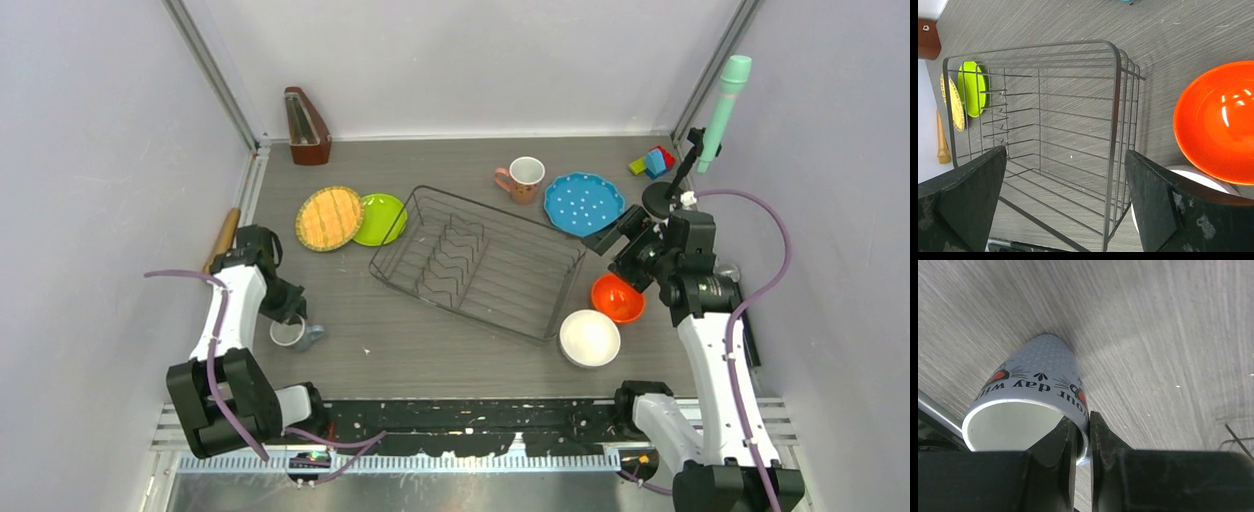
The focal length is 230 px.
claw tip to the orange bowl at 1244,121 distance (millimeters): 192
